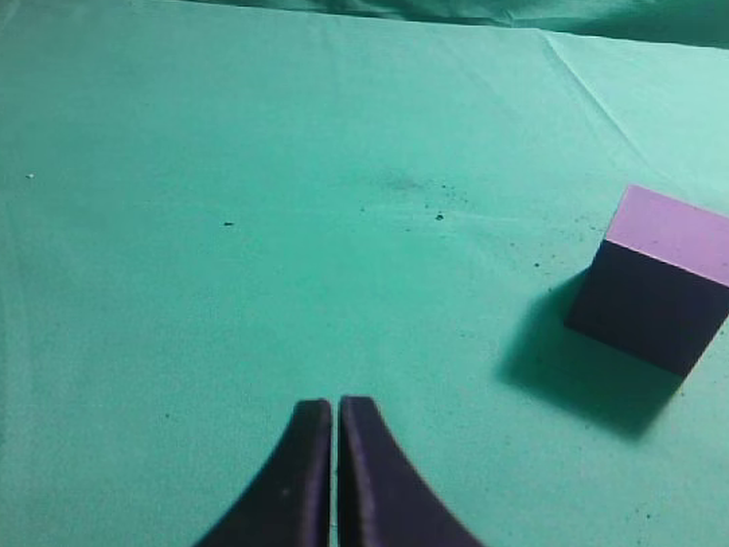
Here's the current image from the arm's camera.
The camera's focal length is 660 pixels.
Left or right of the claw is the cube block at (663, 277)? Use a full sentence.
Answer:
Aligning the TCP with the cube block at (663, 277) requires a shift to the right.
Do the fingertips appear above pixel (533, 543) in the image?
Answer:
Yes.
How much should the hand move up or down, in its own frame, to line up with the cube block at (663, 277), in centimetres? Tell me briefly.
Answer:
Move the gripper 3.8 cm down.
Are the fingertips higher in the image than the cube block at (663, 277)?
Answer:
No.
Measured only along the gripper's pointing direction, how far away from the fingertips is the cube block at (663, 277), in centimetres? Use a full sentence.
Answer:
In the pointing direction, the distance still to close between the jaws and the cube block at (663, 277) is 18.5 cm.
